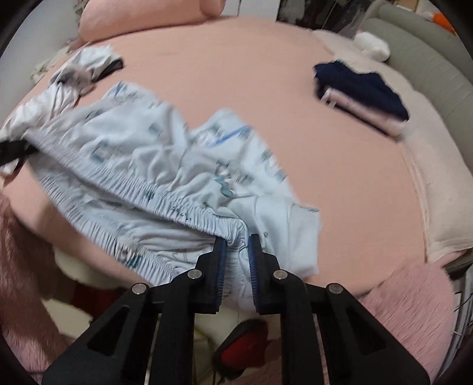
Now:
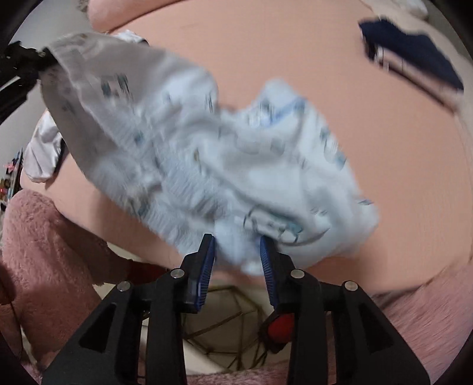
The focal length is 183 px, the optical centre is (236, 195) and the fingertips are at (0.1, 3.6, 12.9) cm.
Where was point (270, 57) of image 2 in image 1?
[227, 89]
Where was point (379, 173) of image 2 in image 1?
[318, 188]
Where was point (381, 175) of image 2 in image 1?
[320, 189]
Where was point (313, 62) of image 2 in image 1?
[264, 97]
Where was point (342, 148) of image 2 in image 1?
[282, 167]
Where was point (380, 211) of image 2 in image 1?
[320, 218]
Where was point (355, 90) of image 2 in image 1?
[300, 122]
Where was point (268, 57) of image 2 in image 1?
[225, 89]
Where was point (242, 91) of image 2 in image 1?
[196, 115]
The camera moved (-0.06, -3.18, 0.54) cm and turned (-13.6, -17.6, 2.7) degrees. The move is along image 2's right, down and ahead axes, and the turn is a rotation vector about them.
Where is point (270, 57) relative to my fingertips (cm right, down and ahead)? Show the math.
Match in image 1: (227, 89)
Lens distortion: too large to triangulate
Depth ≈ 21.3 cm
Right of the camera ≈ 5.2 cm
Down from the camera ≈ -20.7 cm
From the fingertips = (right, down, depth) - fingertips = (5.2, -20.7, 21.3) - (0.1, 3.6, 12.9) = (5.1, -24.3, 8.4) cm
Would closing now pinch that exact spot? no
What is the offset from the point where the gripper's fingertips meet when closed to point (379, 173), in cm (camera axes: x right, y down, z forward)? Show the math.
Match in image 1: (318, 188)
Lens distortion: too large to triangulate
Depth ≈ 14.8 cm
Right of the camera ≈ 15.1 cm
Down from the camera ≈ -2.3 cm
From the fingertips = (right, down, depth) - fingertips = (15.1, -2.3, 14.8) - (0.1, 3.6, 12.9) = (15.0, -5.9, 1.9) cm
Would closing now pinch that exact spot? no
